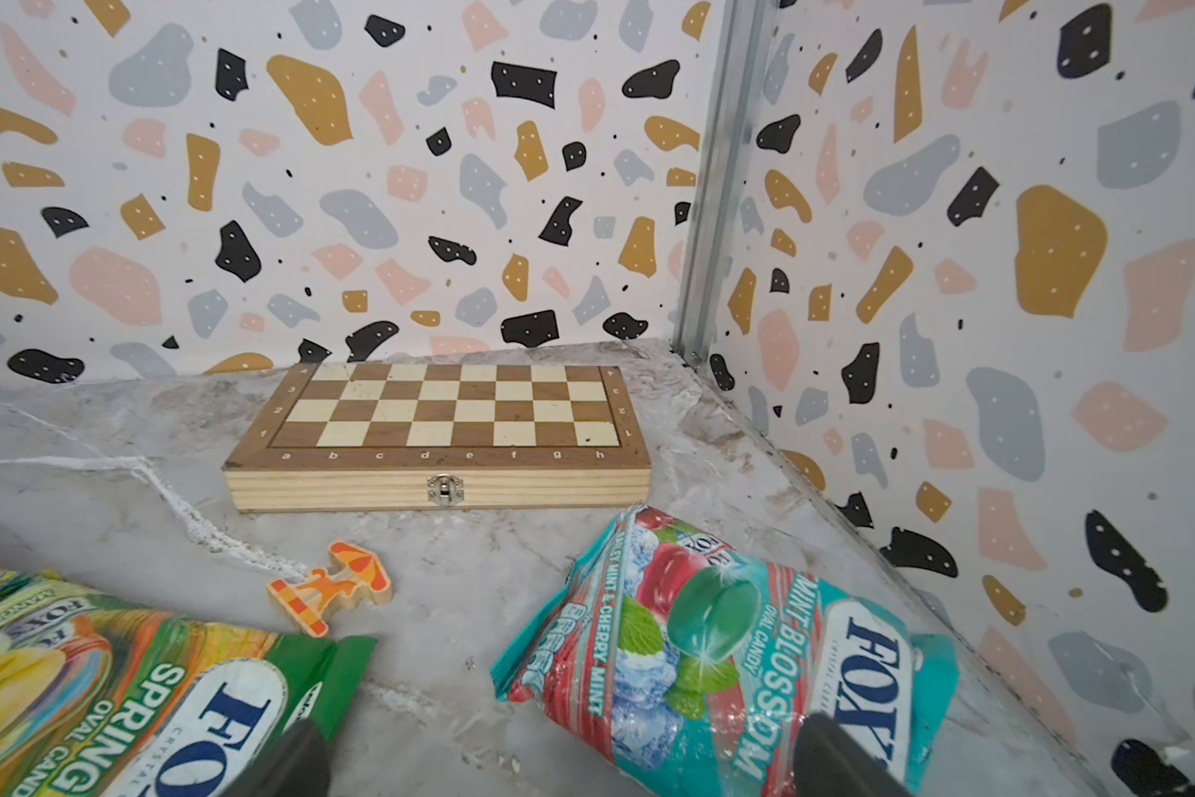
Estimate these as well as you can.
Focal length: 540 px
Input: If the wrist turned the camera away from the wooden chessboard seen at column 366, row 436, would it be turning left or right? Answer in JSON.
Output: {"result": "right"}
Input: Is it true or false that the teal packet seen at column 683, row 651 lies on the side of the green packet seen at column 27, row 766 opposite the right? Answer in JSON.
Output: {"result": "false"}
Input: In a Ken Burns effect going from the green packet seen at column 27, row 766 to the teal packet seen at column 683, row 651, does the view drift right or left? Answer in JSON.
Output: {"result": "right"}
